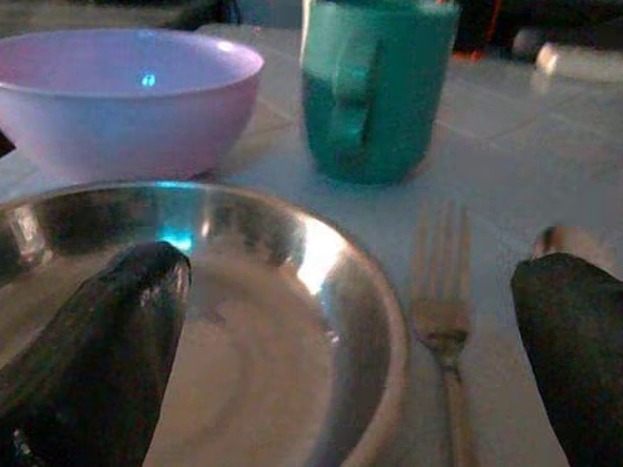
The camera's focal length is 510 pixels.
[request] What is the depth value of the fork at pixel (441, 323)? Give it in cm.
[reply] About 18.3 centimetres
[request] Would the spot at (384, 44) be farther from the viewpoint than the spot at (584, 153)? Return a boolean.
[reply] False
[request] Could you figure out which of the spot at (397, 144) and the spot at (438, 448) is farther away?
[reply] The spot at (397, 144)
